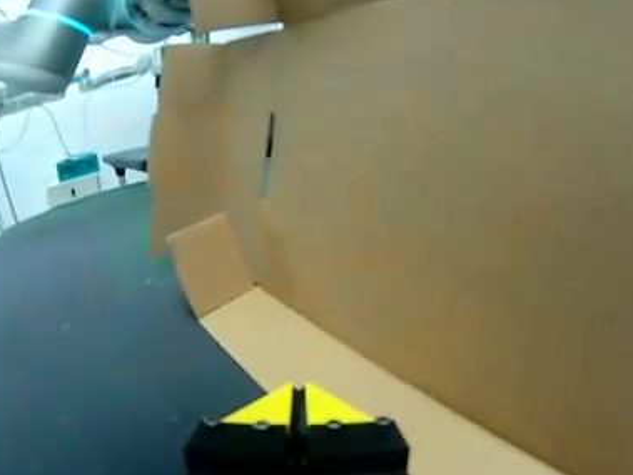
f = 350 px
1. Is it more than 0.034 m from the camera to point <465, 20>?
Yes.
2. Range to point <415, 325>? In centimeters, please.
About 11.6 cm.
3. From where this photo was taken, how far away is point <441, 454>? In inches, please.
3.6 in.
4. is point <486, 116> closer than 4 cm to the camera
No.
